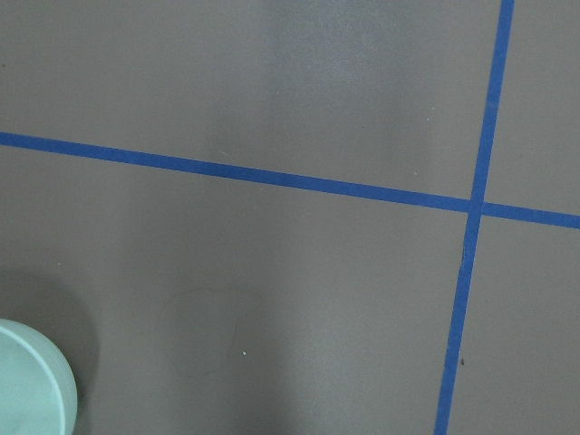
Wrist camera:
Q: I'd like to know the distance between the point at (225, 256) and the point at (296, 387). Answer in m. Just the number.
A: 0.116
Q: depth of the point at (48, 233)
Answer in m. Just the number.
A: 0.329
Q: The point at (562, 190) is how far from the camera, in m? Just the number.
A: 0.320
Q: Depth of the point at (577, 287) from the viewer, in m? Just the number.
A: 0.321
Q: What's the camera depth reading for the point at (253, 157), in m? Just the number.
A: 0.325
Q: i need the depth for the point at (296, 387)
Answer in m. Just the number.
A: 0.327
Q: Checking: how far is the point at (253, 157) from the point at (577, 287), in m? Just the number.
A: 0.270
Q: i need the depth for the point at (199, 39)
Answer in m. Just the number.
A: 0.324
